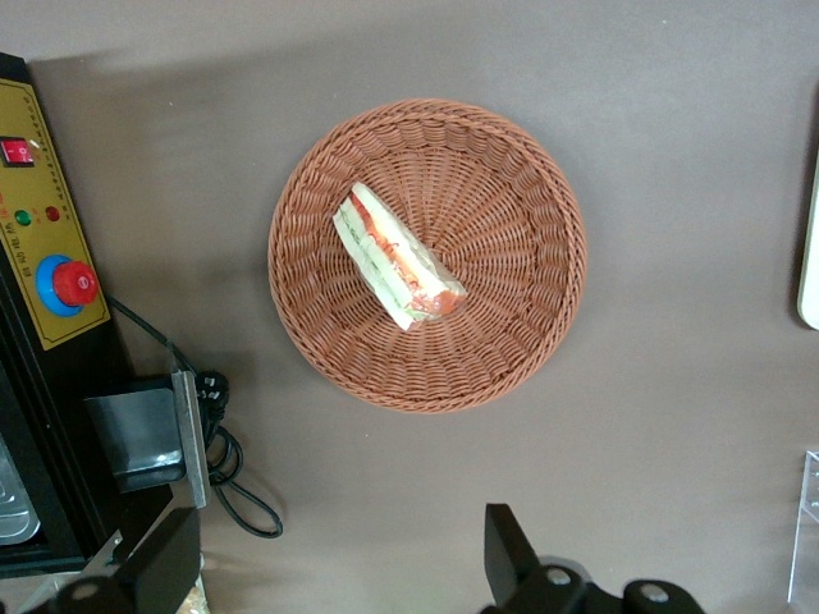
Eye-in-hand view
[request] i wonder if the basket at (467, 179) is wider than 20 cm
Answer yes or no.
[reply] yes
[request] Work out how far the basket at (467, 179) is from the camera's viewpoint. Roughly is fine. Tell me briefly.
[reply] In this image, the depth of the basket at (467, 179) is roughly 0.48 m.
